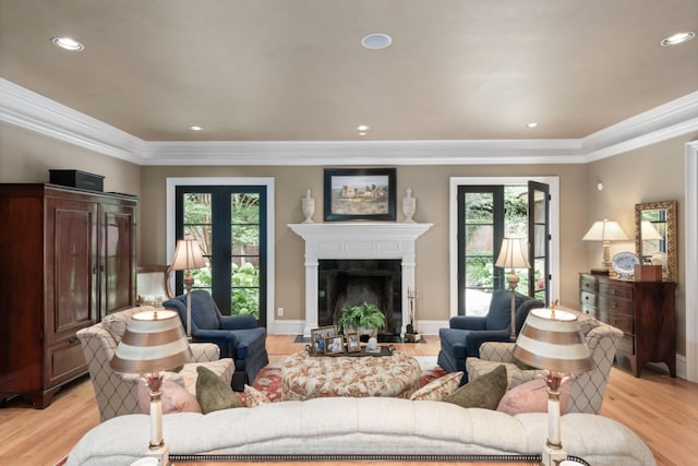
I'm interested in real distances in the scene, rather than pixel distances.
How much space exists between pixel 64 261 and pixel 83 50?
1.87 m

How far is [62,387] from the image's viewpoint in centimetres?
374

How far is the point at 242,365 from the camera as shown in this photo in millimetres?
3531

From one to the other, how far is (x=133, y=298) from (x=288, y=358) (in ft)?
7.37

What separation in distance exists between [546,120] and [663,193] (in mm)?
1428

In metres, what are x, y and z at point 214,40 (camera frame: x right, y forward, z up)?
(-0.86, 2.54, 1.23)

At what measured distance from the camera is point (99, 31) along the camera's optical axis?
2.40 meters

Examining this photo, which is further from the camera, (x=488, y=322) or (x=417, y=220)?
(x=417, y=220)

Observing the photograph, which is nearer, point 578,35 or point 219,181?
point 578,35

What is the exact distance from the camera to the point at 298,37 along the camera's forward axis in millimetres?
2490

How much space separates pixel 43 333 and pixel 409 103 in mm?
3782

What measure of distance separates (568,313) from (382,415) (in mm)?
784

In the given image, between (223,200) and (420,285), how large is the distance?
10.0 ft

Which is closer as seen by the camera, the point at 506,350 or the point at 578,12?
the point at 578,12

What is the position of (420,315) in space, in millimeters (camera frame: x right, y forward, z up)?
(1009, 5594, -1171)

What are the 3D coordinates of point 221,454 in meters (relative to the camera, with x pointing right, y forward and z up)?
(-0.44, 1.36, -0.76)

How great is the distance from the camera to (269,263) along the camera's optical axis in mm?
5613

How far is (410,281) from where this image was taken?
553 cm

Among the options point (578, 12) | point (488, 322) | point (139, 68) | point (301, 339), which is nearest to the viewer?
point (578, 12)

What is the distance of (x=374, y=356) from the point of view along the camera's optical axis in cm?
354

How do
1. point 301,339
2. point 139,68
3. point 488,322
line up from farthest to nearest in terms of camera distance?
point 301,339
point 488,322
point 139,68

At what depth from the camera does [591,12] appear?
2.20 meters

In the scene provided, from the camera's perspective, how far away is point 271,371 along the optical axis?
162 inches
